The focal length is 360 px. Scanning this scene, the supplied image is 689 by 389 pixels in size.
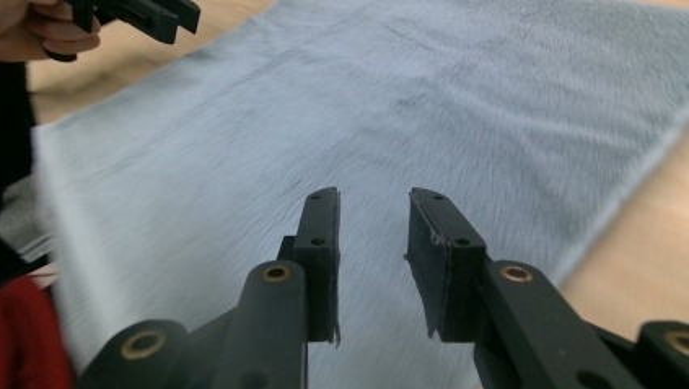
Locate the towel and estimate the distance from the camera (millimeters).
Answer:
(406, 98), 244 millimeters

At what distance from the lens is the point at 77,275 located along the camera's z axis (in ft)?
0.68

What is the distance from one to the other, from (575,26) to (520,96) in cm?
9.2

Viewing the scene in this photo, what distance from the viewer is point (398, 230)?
17.9 centimetres

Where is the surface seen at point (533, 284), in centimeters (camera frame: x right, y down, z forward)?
(3.5, 1.7, 6.6)

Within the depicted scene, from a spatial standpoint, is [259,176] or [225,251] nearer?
[225,251]

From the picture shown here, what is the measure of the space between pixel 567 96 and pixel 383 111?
11.2 cm

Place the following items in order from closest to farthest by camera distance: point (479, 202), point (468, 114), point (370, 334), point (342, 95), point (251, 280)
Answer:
point (251, 280) < point (370, 334) < point (479, 202) < point (468, 114) < point (342, 95)

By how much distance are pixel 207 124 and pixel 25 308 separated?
21.0 cm

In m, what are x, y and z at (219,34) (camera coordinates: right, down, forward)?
(-0.134, -0.171, 0.378)

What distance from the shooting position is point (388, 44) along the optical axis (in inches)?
11.60

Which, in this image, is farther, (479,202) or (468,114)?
(468,114)

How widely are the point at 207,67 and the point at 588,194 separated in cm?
32.1

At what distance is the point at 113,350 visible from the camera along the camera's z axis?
5.5 cm

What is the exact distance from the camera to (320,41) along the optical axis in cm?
32.2

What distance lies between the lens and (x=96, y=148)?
287mm

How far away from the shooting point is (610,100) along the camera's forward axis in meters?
0.21

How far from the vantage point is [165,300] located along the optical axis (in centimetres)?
18.2
